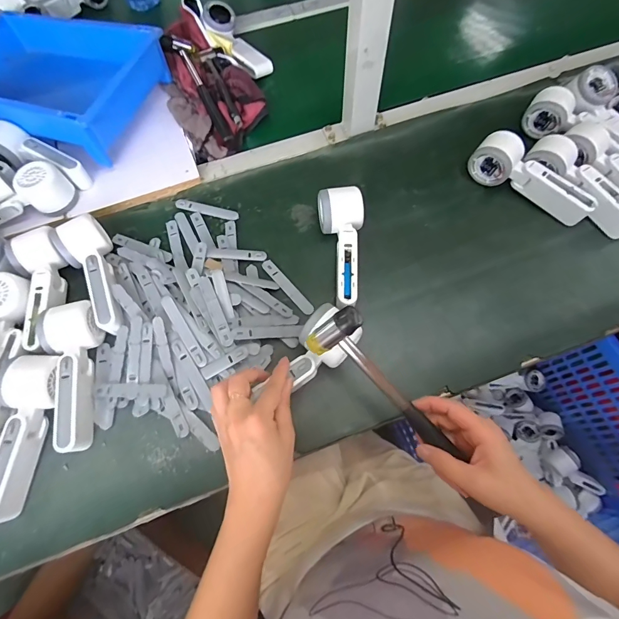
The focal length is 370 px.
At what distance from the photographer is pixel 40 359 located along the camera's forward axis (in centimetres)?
41.5

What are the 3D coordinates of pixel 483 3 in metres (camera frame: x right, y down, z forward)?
(0.885, -1.556, 1.824)

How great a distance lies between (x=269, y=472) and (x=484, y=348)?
0.287m

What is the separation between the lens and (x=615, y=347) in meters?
0.826

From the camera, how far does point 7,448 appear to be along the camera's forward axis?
1.264 feet

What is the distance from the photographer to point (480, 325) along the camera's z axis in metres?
0.458

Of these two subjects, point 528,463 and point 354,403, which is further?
point 528,463

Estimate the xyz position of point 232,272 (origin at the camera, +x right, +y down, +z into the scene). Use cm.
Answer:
(-10.2, -4.9, 48.6)

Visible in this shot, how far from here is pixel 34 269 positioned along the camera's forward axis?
464mm

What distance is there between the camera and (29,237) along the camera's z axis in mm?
462

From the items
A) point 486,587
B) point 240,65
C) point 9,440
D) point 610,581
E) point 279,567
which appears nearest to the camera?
point 486,587

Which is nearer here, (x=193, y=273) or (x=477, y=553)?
(x=477, y=553)

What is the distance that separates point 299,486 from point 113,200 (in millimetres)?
474

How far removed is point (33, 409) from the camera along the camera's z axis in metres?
0.409

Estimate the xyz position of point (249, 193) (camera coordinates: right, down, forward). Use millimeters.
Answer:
(-90, -174, 542)

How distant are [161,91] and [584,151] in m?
0.656

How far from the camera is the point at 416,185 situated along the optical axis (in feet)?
1.812

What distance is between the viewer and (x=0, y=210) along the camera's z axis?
483 mm

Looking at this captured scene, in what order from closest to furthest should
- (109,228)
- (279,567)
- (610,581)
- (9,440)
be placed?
1. (610,581)
2. (9,440)
3. (279,567)
4. (109,228)

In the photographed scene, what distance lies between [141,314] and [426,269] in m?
0.365

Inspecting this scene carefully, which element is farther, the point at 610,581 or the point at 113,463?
the point at 113,463

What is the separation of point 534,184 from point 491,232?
0.085 meters

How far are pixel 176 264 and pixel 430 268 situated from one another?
339 millimetres
